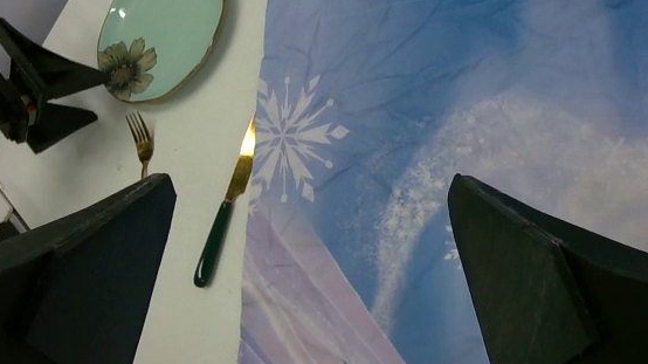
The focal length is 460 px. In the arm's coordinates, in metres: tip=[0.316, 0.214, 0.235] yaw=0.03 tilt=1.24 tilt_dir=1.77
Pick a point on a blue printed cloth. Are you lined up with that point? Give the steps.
Blue printed cloth: pixel (514, 60)
Going straight down, the gripper lands at: (449, 239)
Error right in the picture ≈ 0.063 m
Error up in the picture ≈ 0.131 m
Picture right, in the arm's axes = (cos(yaw), sin(yaw)) = (cos(0.03), sin(0.03)) = (1.000, 0.030)
Picture up, in the arm's axes = (-sin(yaw), cos(yaw)) = (-0.030, 1.000)
Move = error right * picture right + error up * picture up = 0.063 * (1.000, 0.030) + 0.131 * (-0.030, 1.000) = (0.059, 0.133) m
New position = tip + move = (0.316, 0.214) + (0.059, 0.133) = (0.375, 0.347) m
Length of the move = sqrt(0.059^2 + 0.133^2) = 0.145 m
Lined up (within 0.02 m)? 0.145 >= 0.02, so no
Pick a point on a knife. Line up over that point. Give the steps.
Knife: pixel (209, 259)
Going straight down, the gripper lands at: (449, 239)
Error right in the picture ≈ -0.219 m
Error up in the picture ≈ -0.009 m
Picture right, in the arm's axes = (cos(yaw), sin(yaw)) = (cos(0.03), sin(0.03)) = (1.000, 0.030)
Picture up, in the arm's axes = (-sin(yaw), cos(yaw)) = (-0.030, 1.000)
Move = error right * picture right + error up * picture up = -0.219 * (1.000, 0.030) + (-0.009) * (-0.030, 1.000) = (-0.219, -0.016) m
New position = tip + move = (0.316, 0.214) + (-0.219, -0.016) = (0.097, 0.198) m
Length of the move = sqrt((-0.219)^2 + (-0.016)^2) = 0.220 m
Lined up before moving (within 0.02 m)? 0.220 >= 0.02, so no
